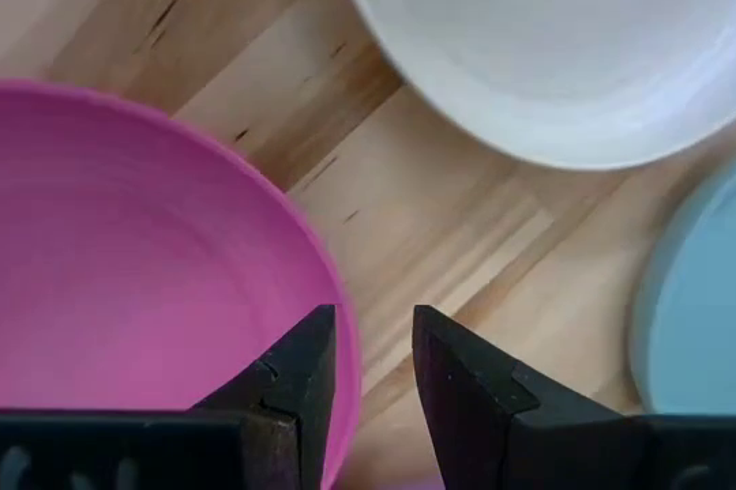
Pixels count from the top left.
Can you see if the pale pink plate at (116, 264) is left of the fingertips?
Yes.
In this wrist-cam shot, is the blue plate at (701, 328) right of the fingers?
Yes.
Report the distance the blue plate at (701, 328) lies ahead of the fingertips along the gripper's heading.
Around 104 millimetres.
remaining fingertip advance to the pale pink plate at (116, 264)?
Around 46 millimetres.
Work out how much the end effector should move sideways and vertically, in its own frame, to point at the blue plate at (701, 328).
Right by 178 millimetres, down by 62 millimetres.
